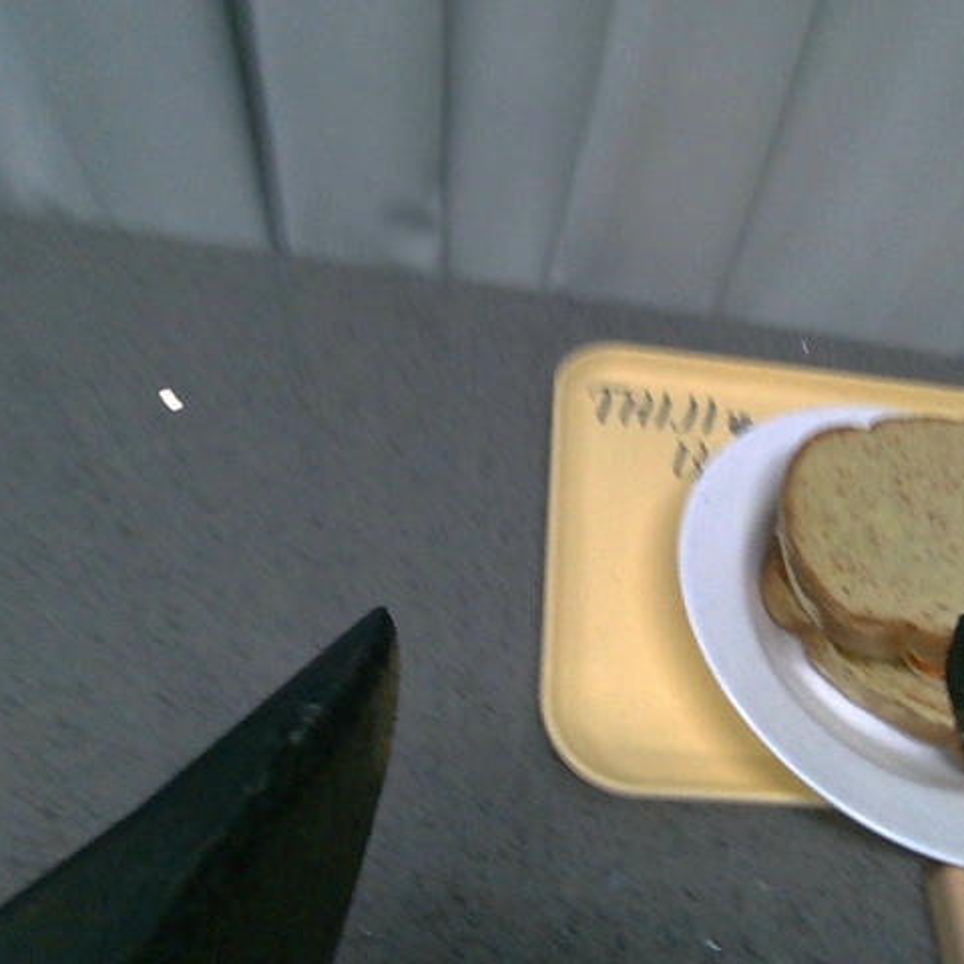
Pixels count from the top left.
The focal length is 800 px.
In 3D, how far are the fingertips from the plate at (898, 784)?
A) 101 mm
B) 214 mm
B) 214 mm
